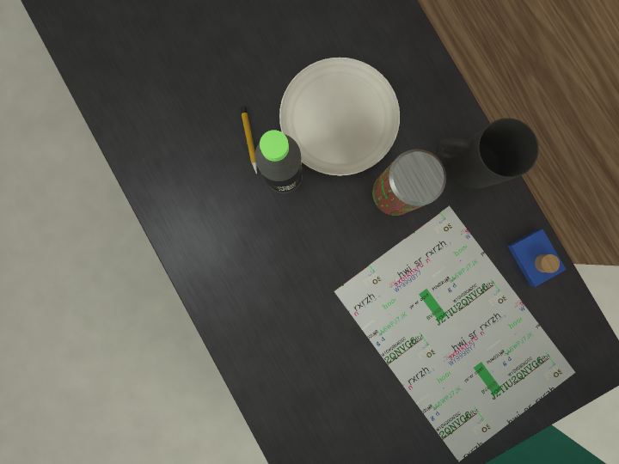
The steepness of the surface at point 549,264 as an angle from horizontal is 0°.
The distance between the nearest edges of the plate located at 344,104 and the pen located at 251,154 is 4.5 cm.
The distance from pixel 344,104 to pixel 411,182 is 19.3 cm.
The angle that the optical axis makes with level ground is 87°.
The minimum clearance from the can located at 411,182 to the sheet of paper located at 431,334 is 2.9 cm.
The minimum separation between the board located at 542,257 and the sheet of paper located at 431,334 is 2.4 cm.
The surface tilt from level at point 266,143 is 0°.
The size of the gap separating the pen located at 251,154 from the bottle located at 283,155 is 1.2 cm.
